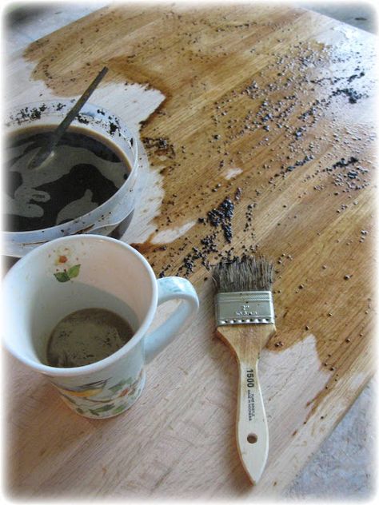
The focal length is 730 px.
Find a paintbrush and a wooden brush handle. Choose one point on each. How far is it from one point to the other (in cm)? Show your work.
Paintbrush: pixel (246, 347), depth ≈ 59.1 cm
Wooden brush handle: pixel (249, 395), depth ≈ 56.8 cm
Gap across the image ≈ 3.4 cm
Depth gap = 59.1 - 56.8 = 2.3 cm
Straight-line distance = √(gap across the image² + depth gap²) = √(3.4² + 2.3²) = 4.1 cm
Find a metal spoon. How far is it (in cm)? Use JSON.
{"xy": [65, 124], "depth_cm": 65.2}
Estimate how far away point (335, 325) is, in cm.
62.1
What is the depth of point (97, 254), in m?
0.544
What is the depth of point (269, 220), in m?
0.686
